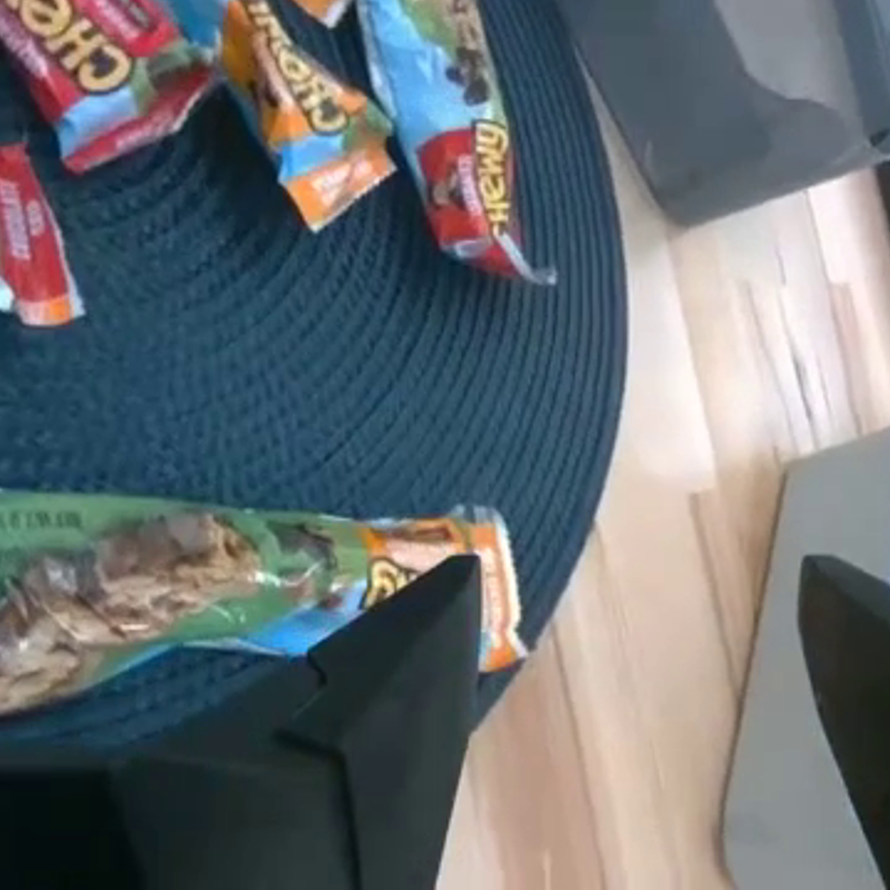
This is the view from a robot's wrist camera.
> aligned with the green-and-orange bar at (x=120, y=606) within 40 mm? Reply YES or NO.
NO.
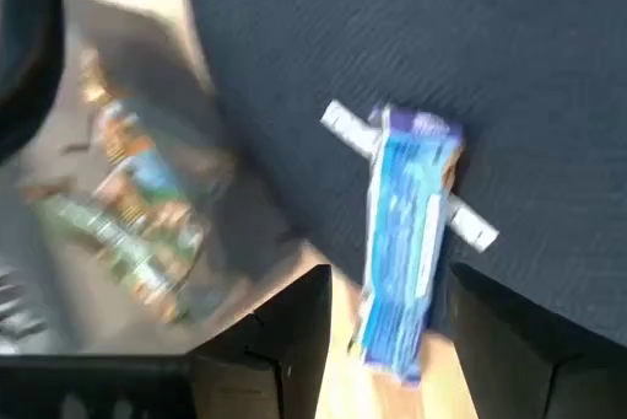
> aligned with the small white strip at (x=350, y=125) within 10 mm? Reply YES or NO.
NO.
